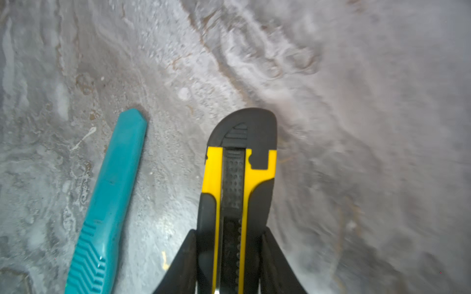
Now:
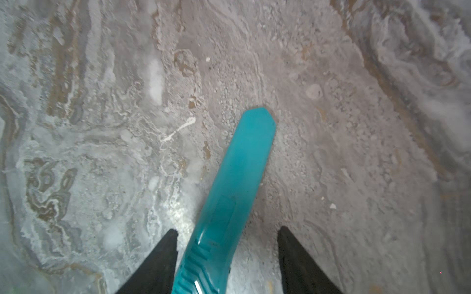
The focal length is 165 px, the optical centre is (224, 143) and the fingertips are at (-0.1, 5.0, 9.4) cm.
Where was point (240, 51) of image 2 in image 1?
[127, 69]
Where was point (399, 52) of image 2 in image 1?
[242, 56]
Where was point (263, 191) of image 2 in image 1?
[153, 178]
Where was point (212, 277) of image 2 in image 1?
[99, 249]
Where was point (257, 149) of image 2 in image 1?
[130, 141]
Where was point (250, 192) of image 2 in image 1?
[126, 175]
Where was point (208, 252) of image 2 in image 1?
[94, 229]
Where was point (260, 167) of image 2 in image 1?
[134, 154]
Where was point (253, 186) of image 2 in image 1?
[128, 170]
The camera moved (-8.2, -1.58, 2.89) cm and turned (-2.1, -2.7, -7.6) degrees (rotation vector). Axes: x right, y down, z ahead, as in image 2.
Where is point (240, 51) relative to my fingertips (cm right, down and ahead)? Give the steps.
Match in image 1: (127, 69)
Lens distortion: small
Corrected for the turn = (127, 69) rotated by (2.1, 2.7, 7.6) degrees = (146, 52)
Disparity in x = 146 − 240 = -94 px
Pixels from centre = 146 − 224 = -78 px
Depth = (focal length × move right − pixels from centre × move ahead) / disparity = (165 × (-8.2) − (-78) × 2.89) / (-94) = (-1353 − (-225.42)) / (-94) = -1127.58 / (-94) = 12.0 cm
Right of the camera ≈ 1.2 cm
Down from the camera ≈ -6.4 cm
Offset = (right, down, depth) − fingertips = (1.2, -6.4, 12.0) − (-0.1, 5.0, 9.4) = (1.3, -11.4, 2.6) cm
Between the fingers? no
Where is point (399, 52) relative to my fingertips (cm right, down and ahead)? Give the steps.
Match in image 1: (242, 56)
Lens distortion: small
Corrected for the turn = (242, 56) rotated by (2.1, 2.7, 7.6) degrees = (262, 51)
Disparity in x = 262 − 399 = -137 px
Pixels from centre = 262 − 224 = 38 px
Depth = (focal length × move right − pixels from centre × move ahead) / disparity = (165 × (-8.2) − 38 × 2.89) / (-137) = (-1353 − 109.82) / (-137) = -1462.82 / (-137) = 10.7 cm
Right of the camera ≈ 11.5 cm
Down from the camera ≈ -5.6 cm
Offset = (right, down, depth) − fingertips = (11.5, -5.6, 10.7) − (-0.1, 5.0, 9.4) = (11.6, -10.6, 1.3) cm
Between the fingers? no
